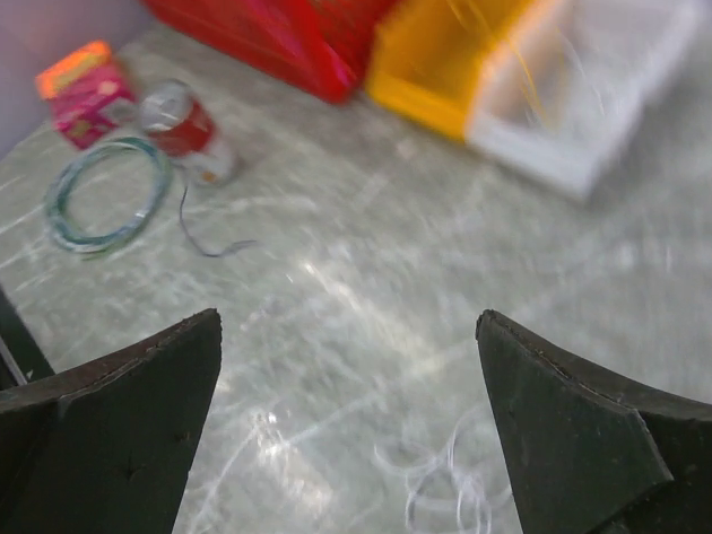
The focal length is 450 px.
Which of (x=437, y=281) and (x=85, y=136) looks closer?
(x=437, y=281)

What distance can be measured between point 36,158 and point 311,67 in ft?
1.455

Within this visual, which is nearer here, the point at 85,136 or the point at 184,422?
the point at 184,422

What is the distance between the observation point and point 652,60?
13.85 inches

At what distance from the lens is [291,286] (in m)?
0.438

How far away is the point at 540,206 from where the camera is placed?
40.6 centimetres

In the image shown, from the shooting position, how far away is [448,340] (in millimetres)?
377

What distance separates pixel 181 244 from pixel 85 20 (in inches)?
16.75

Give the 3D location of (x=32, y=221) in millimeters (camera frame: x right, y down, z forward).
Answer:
(-419, -58, 576)

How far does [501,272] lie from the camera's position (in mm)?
390

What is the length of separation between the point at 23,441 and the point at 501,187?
0.418m

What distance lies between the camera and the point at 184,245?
0.494m

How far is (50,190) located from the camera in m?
0.585

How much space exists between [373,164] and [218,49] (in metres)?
0.311

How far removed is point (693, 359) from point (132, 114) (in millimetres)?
684

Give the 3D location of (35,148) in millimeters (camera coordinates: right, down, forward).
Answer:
(-461, -171, 640)

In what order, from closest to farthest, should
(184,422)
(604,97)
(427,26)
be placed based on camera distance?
(184,422) < (604,97) < (427,26)

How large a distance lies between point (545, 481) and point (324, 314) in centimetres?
33.0

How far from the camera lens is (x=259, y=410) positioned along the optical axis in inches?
15.52

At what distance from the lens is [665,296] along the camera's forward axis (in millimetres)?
347

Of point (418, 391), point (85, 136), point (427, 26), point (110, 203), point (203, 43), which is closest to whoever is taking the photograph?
point (418, 391)

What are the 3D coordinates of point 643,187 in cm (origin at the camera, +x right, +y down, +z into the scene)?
(25.7, -7.1, 38.8)
